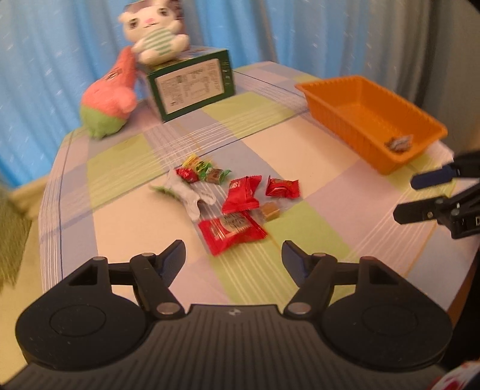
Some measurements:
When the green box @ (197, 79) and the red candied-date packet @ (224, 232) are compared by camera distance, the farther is the green box.
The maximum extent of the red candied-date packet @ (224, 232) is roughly 64 millimeters.
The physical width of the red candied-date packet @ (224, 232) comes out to 36 millimeters.
